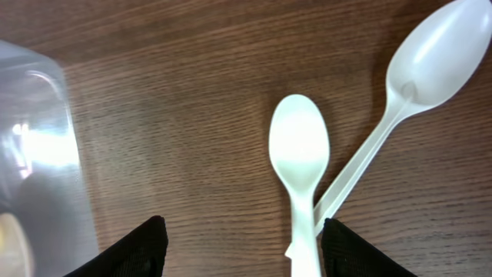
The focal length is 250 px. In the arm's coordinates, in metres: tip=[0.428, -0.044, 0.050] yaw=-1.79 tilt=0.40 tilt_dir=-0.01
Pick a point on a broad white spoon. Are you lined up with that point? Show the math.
Broad white spoon: at (440, 54)
Spot straight below the gripper: (252, 191)
Gap right in the picture ≈ 0.101 m
Gap up in the picture ≈ 0.078 m
Picture right, in the arm's axes = (cos(yaw), sin(yaw)) = (cos(-1.79), sin(-1.79)) = (-0.217, -0.976)
Picture up, in the arm's axes = (-sin(yaw), cos(yaw)) = (0.976, -0.217)
Move = gap right · picture right + gap up · picture up = 0.101 · (-0.217, -0.976) + 0.078 · (0.976, -0.217) = (0.054, -0.116) m
New position = tip + move = (0.428, -0.044) + (0.054, -0.116) = (0.482, -0.160) m
Distance to move = √(0.054² + (-0.116)²) = 0.128 m
Lined up (within 0.02 m)? 0.128 ≥ 0.02, so no
